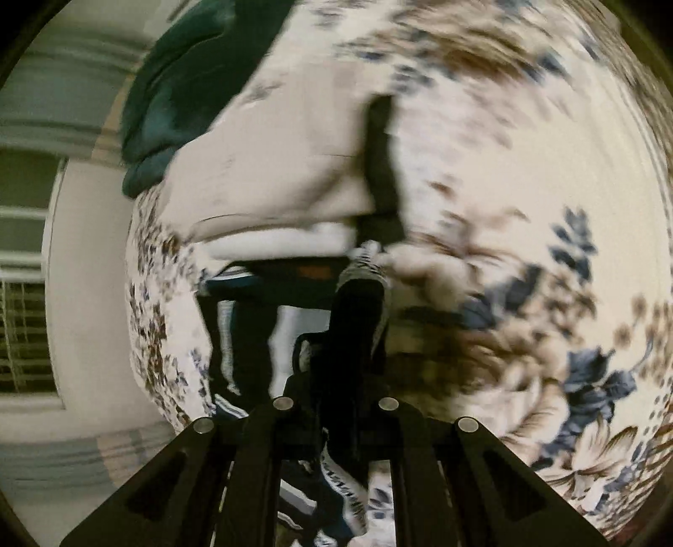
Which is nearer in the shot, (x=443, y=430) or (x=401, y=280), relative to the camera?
(x=443, y=430)

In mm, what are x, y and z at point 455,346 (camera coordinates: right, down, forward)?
(88, 42, 168)

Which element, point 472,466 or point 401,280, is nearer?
point 472,466

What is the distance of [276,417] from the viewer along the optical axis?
75mm

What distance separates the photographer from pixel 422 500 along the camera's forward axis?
42 millimetres

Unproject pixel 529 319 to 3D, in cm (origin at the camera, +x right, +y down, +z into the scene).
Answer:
(13.4, 2.2, 13.9)

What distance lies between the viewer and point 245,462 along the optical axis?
5.4 centimetres

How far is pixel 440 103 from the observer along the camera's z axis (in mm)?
159

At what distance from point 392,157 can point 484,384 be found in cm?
18.6

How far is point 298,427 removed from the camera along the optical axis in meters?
0.076

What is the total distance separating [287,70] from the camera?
0.952 ft

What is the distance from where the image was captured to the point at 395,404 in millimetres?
81

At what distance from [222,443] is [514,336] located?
17.8 cm

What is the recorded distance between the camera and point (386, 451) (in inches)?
2.68

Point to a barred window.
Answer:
(25, 333)

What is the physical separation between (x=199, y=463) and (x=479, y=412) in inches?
7.23

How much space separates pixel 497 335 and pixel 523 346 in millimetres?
22

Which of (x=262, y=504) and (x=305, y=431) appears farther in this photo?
(x=305, y=431)

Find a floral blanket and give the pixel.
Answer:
[526, 177]
